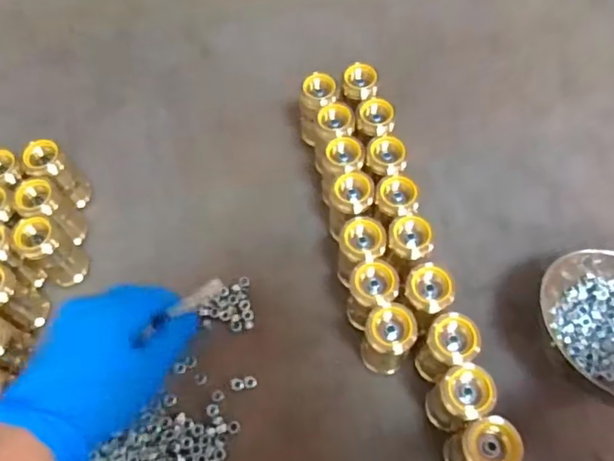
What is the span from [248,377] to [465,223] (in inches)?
7.92

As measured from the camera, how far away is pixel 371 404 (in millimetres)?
366

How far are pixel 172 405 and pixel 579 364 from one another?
0.279 metres

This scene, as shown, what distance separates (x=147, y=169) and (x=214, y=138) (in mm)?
62

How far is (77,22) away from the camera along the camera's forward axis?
1.670 ft

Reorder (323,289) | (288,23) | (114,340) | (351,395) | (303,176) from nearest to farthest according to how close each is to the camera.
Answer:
1. (114,340)
2. (351,395)
3. (323,289)
4. (303,176)
5. (288,23)

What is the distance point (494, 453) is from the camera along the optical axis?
12.14 inches

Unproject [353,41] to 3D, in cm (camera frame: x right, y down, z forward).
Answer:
(4.3, -17.4, 50.1)

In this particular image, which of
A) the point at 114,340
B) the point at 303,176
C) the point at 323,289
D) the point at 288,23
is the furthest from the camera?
the point at 288,23

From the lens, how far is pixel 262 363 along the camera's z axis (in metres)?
0.385

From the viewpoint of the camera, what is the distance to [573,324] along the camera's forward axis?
37.9cm

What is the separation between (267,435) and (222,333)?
79 millimetres

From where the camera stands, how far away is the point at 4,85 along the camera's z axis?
50.4 cm

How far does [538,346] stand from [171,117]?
34.2 cm

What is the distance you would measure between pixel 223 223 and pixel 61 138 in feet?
0.560

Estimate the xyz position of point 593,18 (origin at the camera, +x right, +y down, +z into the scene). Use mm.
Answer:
(262, -194, 496)

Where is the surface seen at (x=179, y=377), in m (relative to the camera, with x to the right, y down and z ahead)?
(-0.090, 0.104, 0.383)

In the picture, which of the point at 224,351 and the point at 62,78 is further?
the point at 62,78

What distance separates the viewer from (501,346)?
15.23 inches

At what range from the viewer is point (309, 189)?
451mm

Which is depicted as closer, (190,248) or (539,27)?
(190,248)

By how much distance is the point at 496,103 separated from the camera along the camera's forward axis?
461 millimetres
